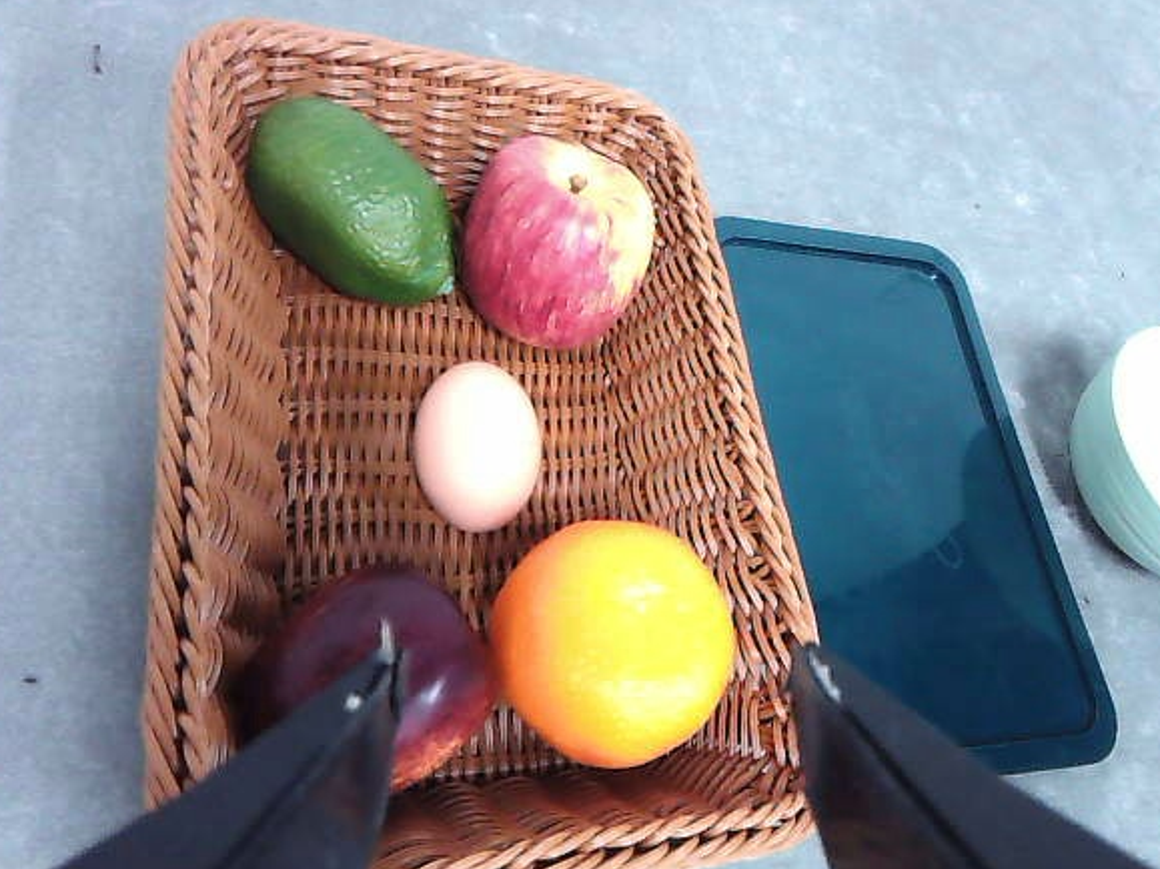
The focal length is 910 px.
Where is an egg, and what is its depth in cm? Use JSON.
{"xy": [475, 437], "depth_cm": 30.6}
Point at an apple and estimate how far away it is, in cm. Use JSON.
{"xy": [555, 251], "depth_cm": 31.9}
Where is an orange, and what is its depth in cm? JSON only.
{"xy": [614, 641], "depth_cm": 26.7}
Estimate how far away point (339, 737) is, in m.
0.098
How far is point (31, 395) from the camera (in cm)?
30.7
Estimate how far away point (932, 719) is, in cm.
37.7
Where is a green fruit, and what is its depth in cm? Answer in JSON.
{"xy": [343, 195], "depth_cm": 31.3}
